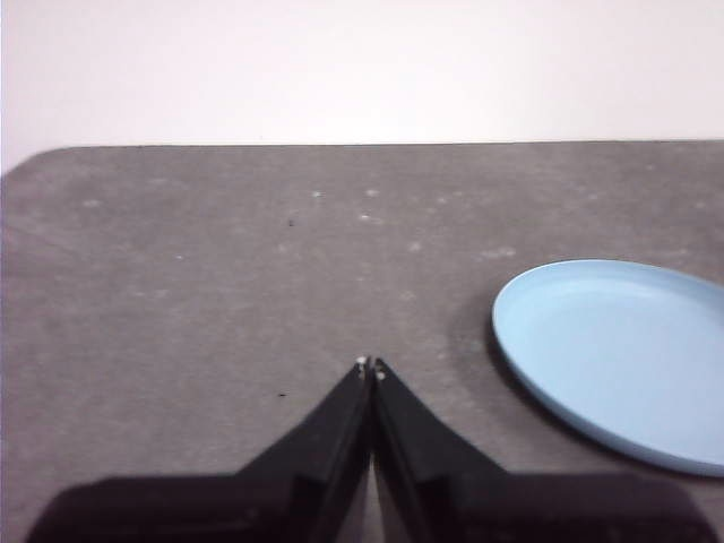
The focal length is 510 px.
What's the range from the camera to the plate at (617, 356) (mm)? Somewhere near 343mm.
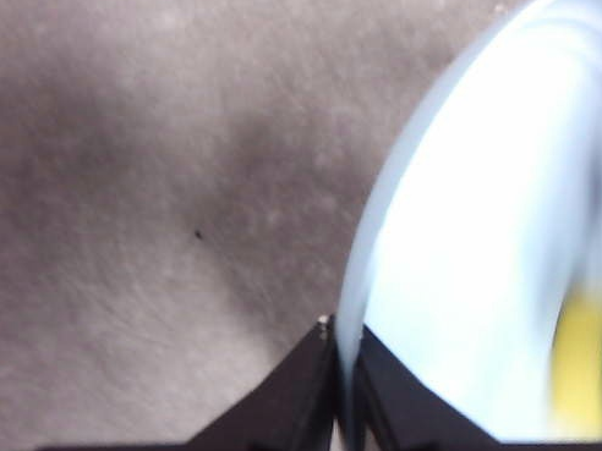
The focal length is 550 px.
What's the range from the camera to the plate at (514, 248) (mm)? Somewhere near 174mm.
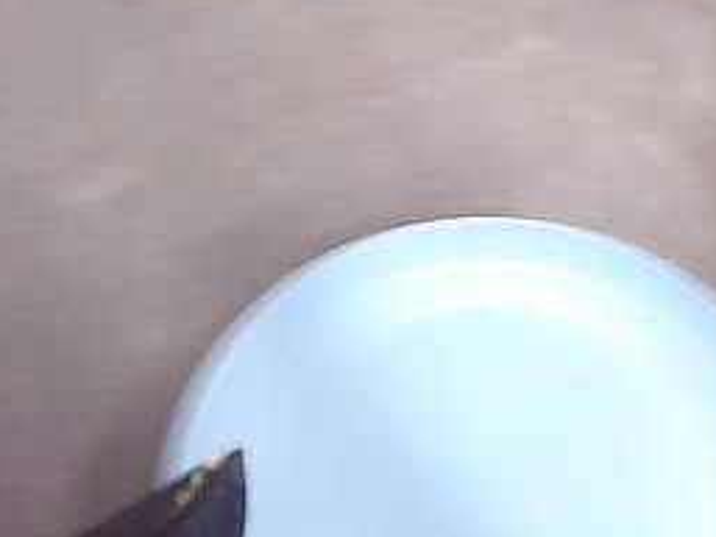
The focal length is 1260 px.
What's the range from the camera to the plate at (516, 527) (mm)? Somewhere near 401mm.
